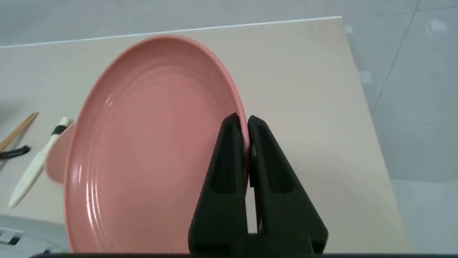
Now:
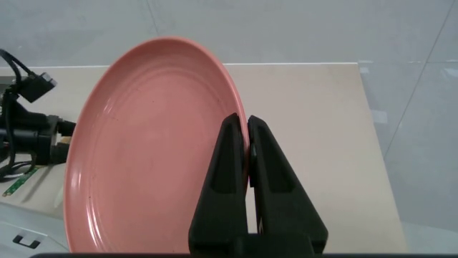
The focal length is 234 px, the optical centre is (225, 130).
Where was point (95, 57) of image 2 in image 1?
[52, 32]
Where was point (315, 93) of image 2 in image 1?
[298, 54]
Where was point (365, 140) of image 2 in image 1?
[352, 101]
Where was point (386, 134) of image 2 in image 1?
[372, 93]
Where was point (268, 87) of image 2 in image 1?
[245, 50]
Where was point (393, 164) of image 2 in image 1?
[379, 123]
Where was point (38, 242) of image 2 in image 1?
[20, 236]
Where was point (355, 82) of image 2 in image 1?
[340, 38]
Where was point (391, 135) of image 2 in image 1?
[377, 94]
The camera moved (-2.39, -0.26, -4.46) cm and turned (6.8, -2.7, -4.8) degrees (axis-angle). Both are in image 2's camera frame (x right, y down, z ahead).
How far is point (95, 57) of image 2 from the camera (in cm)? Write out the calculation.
Same point in image 1: (52, 32)
Lens distortion: small
With the camera's turn undone = (52, 32) rotated by (-6.8, 2.7, 4.8) degrees = (82, 53)
Parallax in x = 82 - 95 = -13 px
Pixels from centre = 82 - 225 = -143 px
Depth = (focal length * move right - pixels from centre * move ahead) / parallax = (234 * (-2.39) - (-143) * (-4.46)) / (-13) = (-559.26 - 637.78) / (-13) = -1197.04 / (-13) = 92.1 cm
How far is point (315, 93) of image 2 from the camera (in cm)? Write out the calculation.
Same point in image 1: (298, 54)
Lens distortion: small
With the camera's turn undone = (298, 54) rotated by (-6.8, 2.7, 4.8) degrees = (313, 89)
Parallax in y = 89 - 93 = -4 px, too small to triangulate
Depth: about 55.8 cm
